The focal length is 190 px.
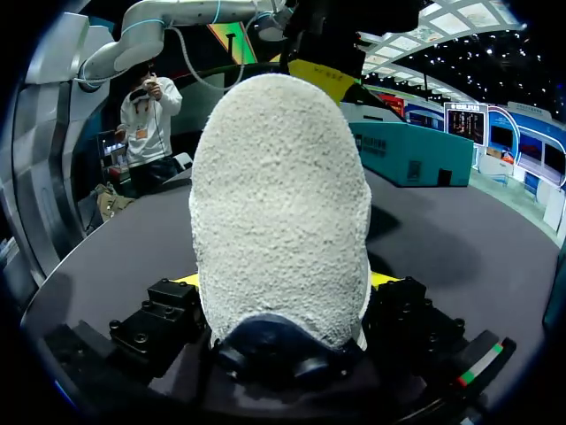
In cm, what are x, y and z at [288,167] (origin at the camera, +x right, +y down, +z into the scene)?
(0.0, -1.1, 5.5)

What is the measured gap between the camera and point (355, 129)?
0.580 meters

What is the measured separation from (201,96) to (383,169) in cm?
274.1

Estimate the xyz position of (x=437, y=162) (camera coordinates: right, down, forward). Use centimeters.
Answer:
(35.6, -9.8, 33.2)

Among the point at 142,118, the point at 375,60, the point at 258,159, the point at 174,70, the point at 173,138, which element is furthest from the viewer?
the point at 375,60

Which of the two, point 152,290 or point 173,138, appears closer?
point 152,290

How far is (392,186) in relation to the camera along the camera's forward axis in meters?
0.366

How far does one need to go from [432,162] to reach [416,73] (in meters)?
7.208

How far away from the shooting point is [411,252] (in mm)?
163

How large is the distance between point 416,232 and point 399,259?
71 millimetres

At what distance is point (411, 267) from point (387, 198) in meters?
0.183

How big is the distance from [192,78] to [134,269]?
10.256 feet

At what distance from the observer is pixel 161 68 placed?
102.24 inches

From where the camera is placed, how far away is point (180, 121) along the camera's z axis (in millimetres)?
2287

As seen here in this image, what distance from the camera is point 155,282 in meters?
0.135

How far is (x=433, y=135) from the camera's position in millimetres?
307

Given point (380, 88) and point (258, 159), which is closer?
point (258, 159)

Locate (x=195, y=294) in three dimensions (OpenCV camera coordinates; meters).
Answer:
(-0.045, 0.044, 0.075)

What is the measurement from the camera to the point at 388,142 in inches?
15.19

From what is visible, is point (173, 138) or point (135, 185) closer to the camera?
point (135, 185)

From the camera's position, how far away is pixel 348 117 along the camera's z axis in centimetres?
238.6

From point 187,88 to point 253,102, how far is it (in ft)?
9.995

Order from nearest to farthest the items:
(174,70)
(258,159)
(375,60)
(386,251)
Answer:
(258,159) < (386,251) < (174,70) < (375,60)
